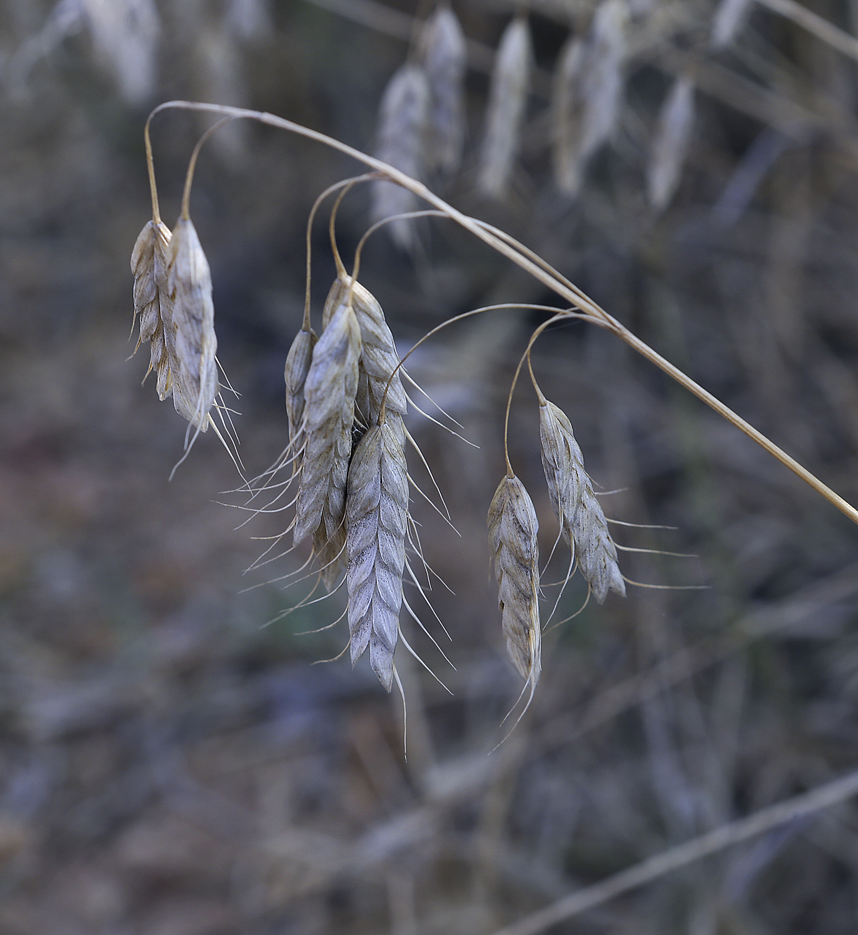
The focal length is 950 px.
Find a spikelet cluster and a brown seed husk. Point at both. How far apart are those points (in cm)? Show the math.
Spikelet cluster: pixel (517, 573), depth ≈ 8.6 cm
Brown seed husk: pixel (376, 544), depth ≈ 8.4 cm
Gap across the image ≈ 1.3 cm
Depth gap = 8.6 - 8.4 = 0.2 cm
Total distance = √(gap across the image² + depth gap²) = √(1.3² + 0.2²) = 1.3 cm
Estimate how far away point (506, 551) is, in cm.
8.8
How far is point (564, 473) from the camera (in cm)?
8.6
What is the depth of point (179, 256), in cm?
8.0
